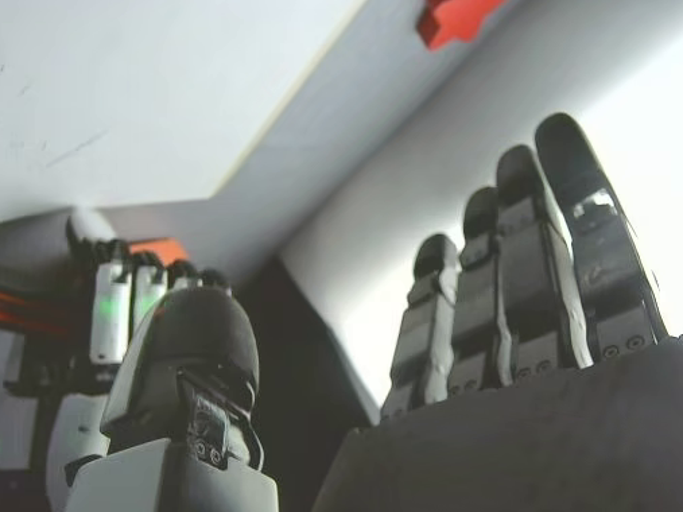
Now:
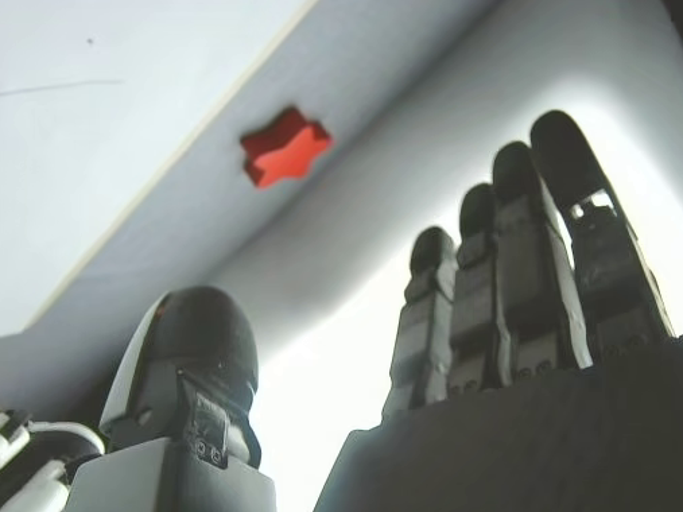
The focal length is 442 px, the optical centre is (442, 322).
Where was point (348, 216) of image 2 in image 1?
[505, 94]
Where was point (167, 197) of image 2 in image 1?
[347, 53]
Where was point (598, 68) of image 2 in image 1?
out of view
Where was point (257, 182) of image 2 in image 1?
[429, 43]
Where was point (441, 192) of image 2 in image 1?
[616, 60]
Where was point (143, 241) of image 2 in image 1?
[317, 109]
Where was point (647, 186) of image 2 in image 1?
out of view
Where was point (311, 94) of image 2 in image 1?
out of view
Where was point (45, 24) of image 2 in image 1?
out of view
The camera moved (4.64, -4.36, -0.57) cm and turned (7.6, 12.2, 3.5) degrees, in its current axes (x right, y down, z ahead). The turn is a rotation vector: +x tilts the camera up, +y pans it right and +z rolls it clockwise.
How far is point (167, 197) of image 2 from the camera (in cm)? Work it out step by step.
In image 1: (347, 53)
Lens distortion: small
Without the rotation = (347, 53) rotated by (-7.6, -12.2, -3.5) degrees = (238, 121)
Disparity in y = 121 - 197 = -76 px
Pixels from centre = 121 - 322 = -201 px
Depth = (focal length · move down - pixels from centre · move ahead) / disparity = (442 · (-4.36) - (-201) · (-0.57)) / (-76) = (-1927.12 - 114.57) / (-76) = -2041.69 / (-76) = 26.9 cm
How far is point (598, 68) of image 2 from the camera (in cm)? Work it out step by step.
In image 1: out of view, so can't triangulate
Estimated depth ≈ 35.1 cm
